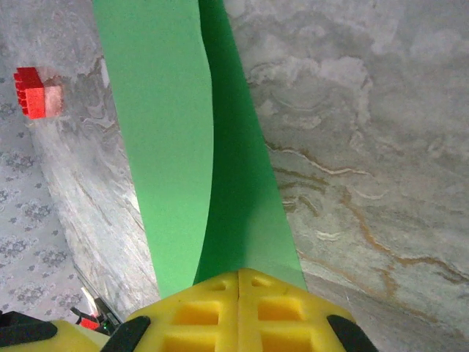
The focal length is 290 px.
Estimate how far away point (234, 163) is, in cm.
10.9
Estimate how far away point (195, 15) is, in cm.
9.9
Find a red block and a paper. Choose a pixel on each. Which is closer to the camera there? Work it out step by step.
Red block: at (30, 87), depth ≈ 33.9 cm
Paper: at (225, 208), depth ≈ 11.9 cm
Comparison: 11.9 < 33.9
Answer: paper
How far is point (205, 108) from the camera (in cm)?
11.2
